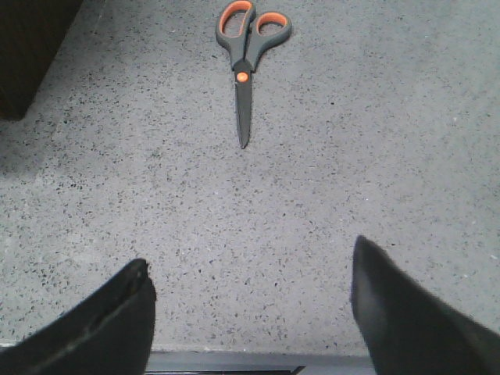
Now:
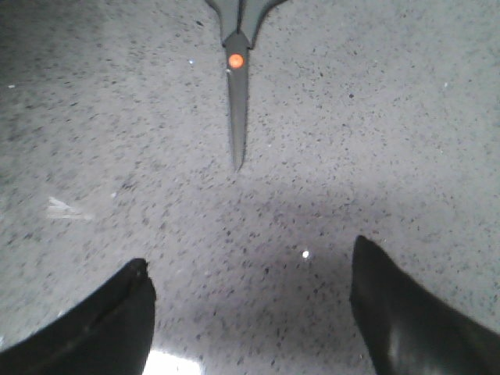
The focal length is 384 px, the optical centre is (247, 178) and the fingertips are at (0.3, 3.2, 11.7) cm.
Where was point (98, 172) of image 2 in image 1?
[132, 145]
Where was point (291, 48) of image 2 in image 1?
[284, 73]
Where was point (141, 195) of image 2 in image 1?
[166, 161]
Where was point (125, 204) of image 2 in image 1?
[153, 167]
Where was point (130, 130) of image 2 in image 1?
[159, 120]
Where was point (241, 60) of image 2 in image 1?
[246, 76]
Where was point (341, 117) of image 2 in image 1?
[325, 116]
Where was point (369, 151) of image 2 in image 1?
[349, 138]
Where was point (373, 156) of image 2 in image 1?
[353, 142]
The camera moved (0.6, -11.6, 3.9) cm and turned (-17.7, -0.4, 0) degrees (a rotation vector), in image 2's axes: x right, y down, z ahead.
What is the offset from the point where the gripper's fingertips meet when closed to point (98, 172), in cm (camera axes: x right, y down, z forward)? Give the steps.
Match in image 1: (132, 145)
Lens distortion: small
With the camera's turn undone = (132, 145) rotated by (17.7, 0.4, 0) degrees = (126, 18)
Shift in y = 18 - 172 = -154 px
Pixels from centre = 18 - 178 = -160 px
Depth = (focal length * move down - pixels from centre * move ahead) / shift = (384 * (-11.6) - (-160) * 3.9) / (-154) = (-4454.4 - (-624)) / (-154) = -3830.4 / (-154) = 24.9 cm
Right of the camera = (x - centre x) * depth / focal length = (98 - 247) * 24.9 / 384 = -9.7 cm
Down from the camera = (y - centre y) * depth / focal length = (172 - 178) * 24.9 / 384 = -0.4 cm
Offset = (right, down, depth) - fingertips = (-9.7, -0.4, 24.9) - (0.3, 3.2, 11.7) = (-10.0, -3.6, 13.2) cm
Between the fingers? no
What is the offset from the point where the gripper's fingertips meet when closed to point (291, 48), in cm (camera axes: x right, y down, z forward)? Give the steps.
Match in image 1: (284, 73)
Lens distortion: small
With the camera's turn undone = (284, 73) rotated by (17.7, 0.4, 0) degrees = (292, -71)
Shift in y = -71 - 48 = -119 px
Pixels from centre = -71 - 178 = -249 px
Depth = (focal length * move down - pixels from centre * move ahead) / shift = (384 * (-11.6) - (-249) * 3.9) / (-119) = (-4454.4 - (-971.1)) / (-119) = -3483.3 / (-119) = 29.3 cm
Right of the camera = (x - centre x) * depth / focal length = (291 - 247) * 29.3 / 384 = 3.4 cm
Down from the camera = (y - centre y) * depth / focal length = (48 - 178) * 29.3 / 384 = -9.9 cm
Offset = (right, down, depth) - fingertips = (3.4, -9.9, 29.3) - (0.3, 3.2, 11.7) = (3.1, -13.1, 17.6) cm
Between the fingers? no
